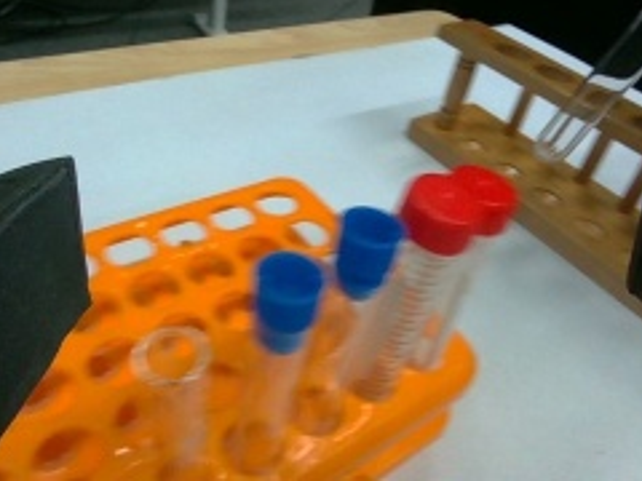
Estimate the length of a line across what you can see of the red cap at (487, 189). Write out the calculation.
Physical size ≈ 1.9 cm
Opposite edges: (478, 167), (503, 229)
Size in the image = √((503 - 478)² + (229 - 167)²) = 67 px
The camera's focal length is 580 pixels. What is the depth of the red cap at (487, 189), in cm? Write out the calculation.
Distance = focal length · physical size / size in the image = 580 · 1.9 / 67 = 16.4 cm
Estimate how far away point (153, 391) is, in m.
0.121
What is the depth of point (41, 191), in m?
0.077
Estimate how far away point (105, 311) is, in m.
0.202
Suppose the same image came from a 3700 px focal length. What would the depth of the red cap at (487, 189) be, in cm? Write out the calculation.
Distance = focal length · physical size / size in the image = 3700 · 1.9 / 67 = 104.9 cm
